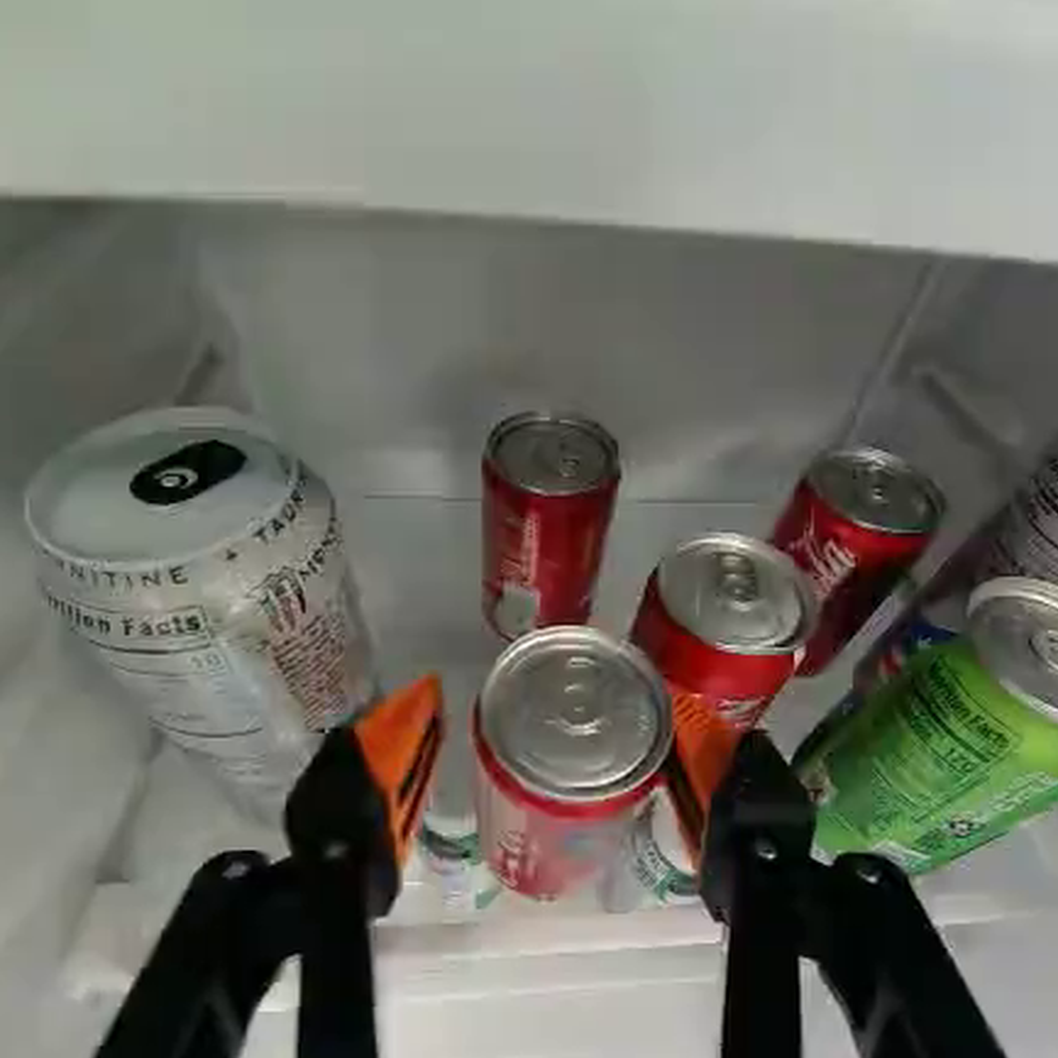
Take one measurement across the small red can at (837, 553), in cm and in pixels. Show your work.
True span ~ 5.5 cm
Opposite edges: (784, 510), (888, 595)
Span in the image = sqrt((888 - 784)**2 + (595 - 510)**2) = 134 px
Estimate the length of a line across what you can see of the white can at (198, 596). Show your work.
True span ~ 6.5 cm
Opposite edges: (118, 678), (316, 479)
Span in the image = sqrt((316 - 118)**2 + (678 - 479)**2) = 281 px
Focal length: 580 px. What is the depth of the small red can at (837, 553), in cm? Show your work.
Distance from the camera = focal length * true span / span in the image = 580 * 5.5 / 134 = 23.8 cm
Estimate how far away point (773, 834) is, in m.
0.122
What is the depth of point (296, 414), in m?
0.344
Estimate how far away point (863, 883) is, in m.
0.116
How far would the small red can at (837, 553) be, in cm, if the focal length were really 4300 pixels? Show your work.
Distance from the camera = focal length * true span / span in the image = 4300 * 5.5 / 134 = 176.5 cm
